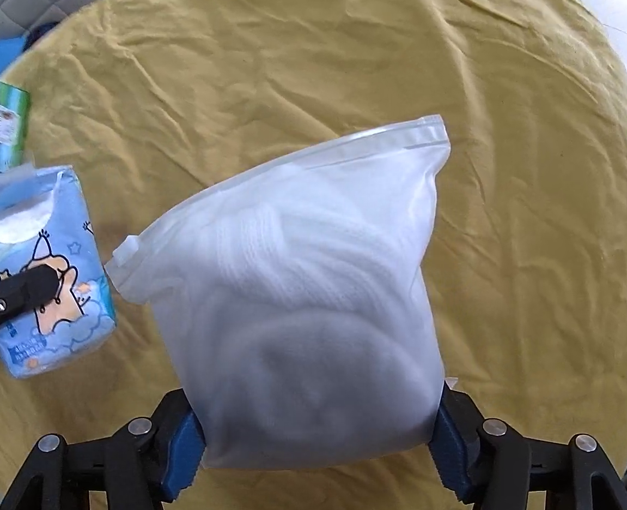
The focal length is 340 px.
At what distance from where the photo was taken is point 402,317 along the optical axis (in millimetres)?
97

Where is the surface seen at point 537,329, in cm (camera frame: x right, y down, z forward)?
(11.8, 3.7, 14.4)

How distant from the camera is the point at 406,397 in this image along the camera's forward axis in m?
0.098

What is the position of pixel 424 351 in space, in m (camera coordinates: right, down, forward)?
(0.035, 0.030, 0.099)

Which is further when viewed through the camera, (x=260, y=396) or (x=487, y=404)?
(x=487, y=404)

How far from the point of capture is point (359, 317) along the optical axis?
0.095 metres

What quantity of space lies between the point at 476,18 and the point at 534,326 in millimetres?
185

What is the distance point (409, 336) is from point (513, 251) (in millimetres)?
93

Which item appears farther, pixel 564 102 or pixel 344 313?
pixel 564 102

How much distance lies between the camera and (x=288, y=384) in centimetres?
9.8

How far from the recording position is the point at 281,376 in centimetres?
9.8

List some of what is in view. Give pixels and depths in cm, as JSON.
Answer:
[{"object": "white zip bag", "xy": [312, 305], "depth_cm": 9.4}]

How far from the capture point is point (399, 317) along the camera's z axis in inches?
3.79

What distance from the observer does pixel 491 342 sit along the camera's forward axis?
149mm

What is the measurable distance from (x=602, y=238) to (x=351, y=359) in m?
0.163

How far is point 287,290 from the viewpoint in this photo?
0.092 meters

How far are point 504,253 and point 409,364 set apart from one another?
0.301 ft

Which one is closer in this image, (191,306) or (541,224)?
(191,306)
